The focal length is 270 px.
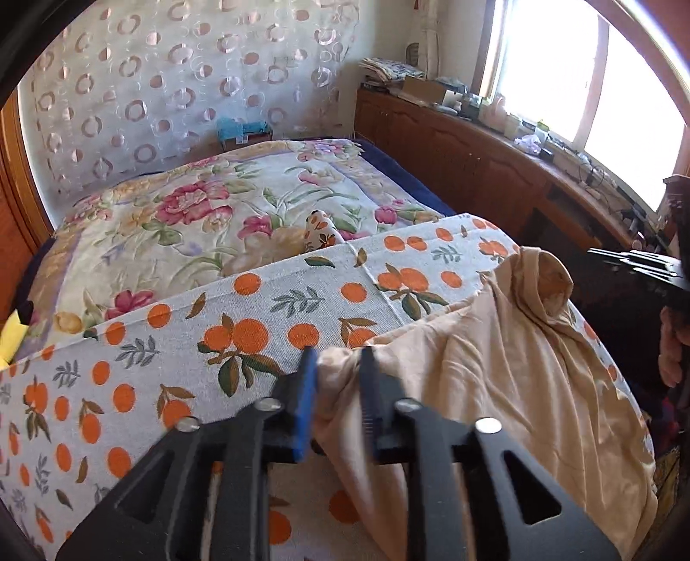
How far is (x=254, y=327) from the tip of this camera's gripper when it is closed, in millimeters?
65

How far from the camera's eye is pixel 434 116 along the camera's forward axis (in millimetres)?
1173

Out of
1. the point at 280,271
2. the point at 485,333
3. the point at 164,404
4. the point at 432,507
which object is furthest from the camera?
the point at 280,271

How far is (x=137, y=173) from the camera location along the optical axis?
1.232 metres

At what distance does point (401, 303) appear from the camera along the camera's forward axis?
0.624ft

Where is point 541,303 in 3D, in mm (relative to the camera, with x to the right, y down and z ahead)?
(156, 10, 161)

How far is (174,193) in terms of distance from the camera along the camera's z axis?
726mm

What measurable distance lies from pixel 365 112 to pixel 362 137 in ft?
0.651

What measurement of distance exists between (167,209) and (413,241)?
2.435 ft

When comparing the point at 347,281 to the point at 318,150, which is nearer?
the point at 347,281

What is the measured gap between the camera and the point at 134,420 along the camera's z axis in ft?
0.360

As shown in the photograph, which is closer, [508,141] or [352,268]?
[352,268]

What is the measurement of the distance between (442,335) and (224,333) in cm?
13.6

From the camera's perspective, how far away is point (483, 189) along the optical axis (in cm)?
110.7

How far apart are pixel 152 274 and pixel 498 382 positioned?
2.025 ft

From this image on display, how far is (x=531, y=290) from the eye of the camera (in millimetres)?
166

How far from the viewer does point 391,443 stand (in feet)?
0.218

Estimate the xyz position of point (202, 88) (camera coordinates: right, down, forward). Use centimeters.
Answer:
(-82.1, -122.2, 110.9)

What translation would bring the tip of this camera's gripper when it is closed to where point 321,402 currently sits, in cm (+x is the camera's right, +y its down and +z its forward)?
(-0.8, 1.8, -1.2)

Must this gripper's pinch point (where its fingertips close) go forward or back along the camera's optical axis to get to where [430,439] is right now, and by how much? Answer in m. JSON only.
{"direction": "back", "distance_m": 0.069}

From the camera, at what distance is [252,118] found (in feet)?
4.630

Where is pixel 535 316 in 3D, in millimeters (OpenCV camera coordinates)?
(152, 20, 165)

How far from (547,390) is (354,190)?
0.795 m

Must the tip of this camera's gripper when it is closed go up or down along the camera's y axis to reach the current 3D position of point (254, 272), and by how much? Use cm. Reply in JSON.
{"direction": "up", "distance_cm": 4.8}

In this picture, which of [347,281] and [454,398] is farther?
[347,281]

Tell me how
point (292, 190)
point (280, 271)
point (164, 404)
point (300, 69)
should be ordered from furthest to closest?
point (300, 69) → point (292, 190) → point (280, 271) → point (164, 404)

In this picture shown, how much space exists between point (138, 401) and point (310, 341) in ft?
0.392
